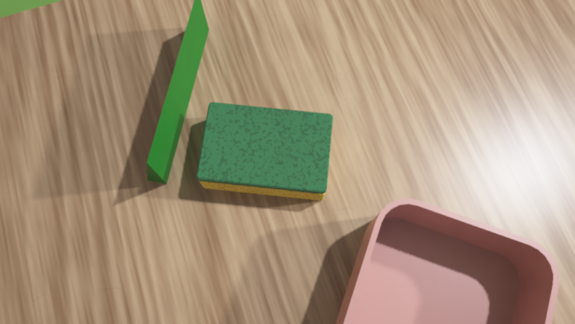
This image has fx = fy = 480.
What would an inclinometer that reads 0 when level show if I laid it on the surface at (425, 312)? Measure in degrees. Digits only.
0

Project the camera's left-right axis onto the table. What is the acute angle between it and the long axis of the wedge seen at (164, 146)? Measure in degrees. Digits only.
79

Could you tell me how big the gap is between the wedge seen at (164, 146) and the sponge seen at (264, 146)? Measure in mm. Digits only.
24

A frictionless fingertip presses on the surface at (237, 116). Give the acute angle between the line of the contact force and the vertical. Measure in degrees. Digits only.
0

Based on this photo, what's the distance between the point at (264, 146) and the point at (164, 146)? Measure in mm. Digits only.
76

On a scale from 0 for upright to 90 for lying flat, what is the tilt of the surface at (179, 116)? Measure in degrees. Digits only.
0

